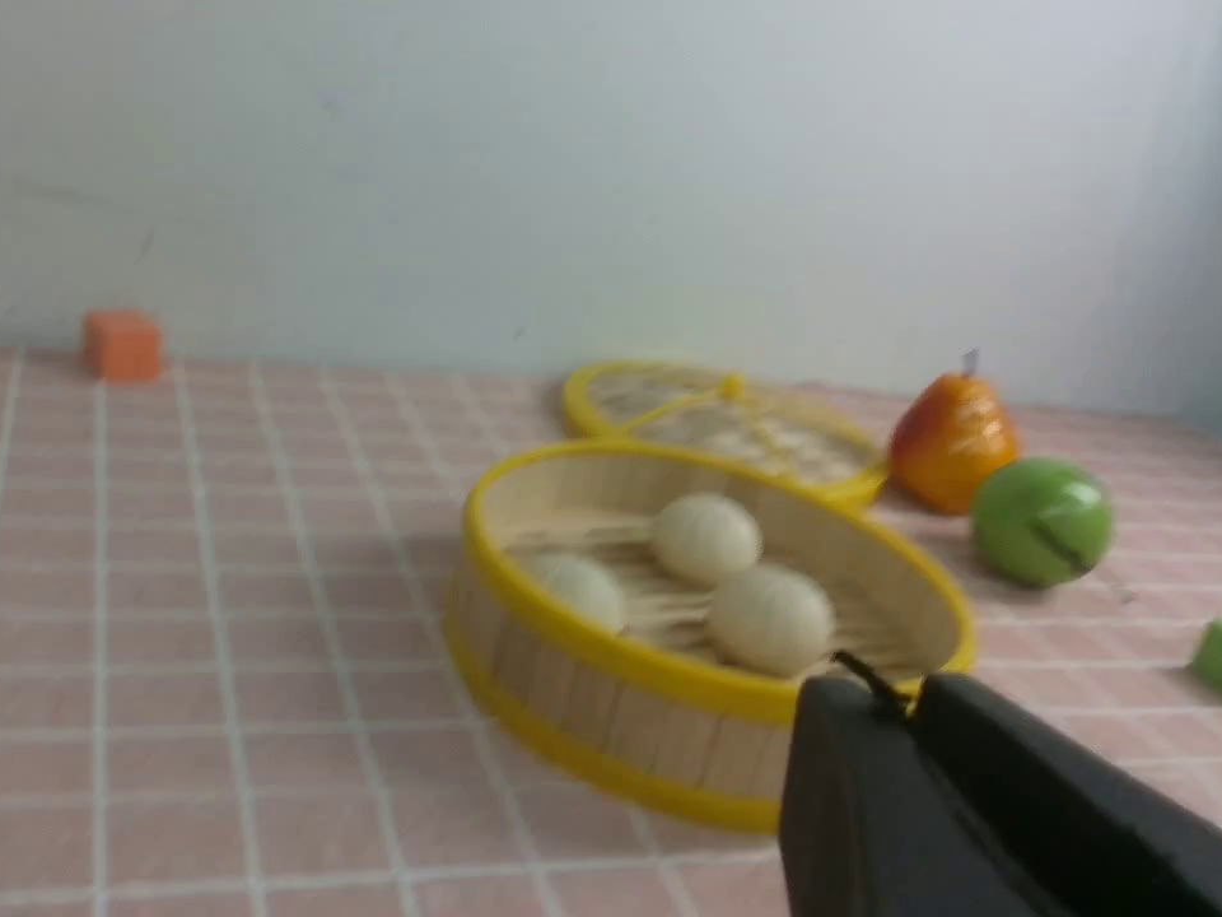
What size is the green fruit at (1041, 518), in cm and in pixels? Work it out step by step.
Physical size ~ 7.4 cm
Endpoints: (1041, 459), (1041, 587)
Size in pixels = 587 - 459 = 128 px
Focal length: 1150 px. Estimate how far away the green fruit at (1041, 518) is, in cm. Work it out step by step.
Distance = focal length * physical size / size in pixels = 1150 * 7.4 / 128 = 66.5 cm
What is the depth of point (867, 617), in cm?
54.3
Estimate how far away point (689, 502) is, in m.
0.573
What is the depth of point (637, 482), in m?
0.609
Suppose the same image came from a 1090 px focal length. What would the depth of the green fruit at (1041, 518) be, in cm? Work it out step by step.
Distance = focal length * physical size / size in pixels = 1090 * 7.4 / 128 = 63.0 cm
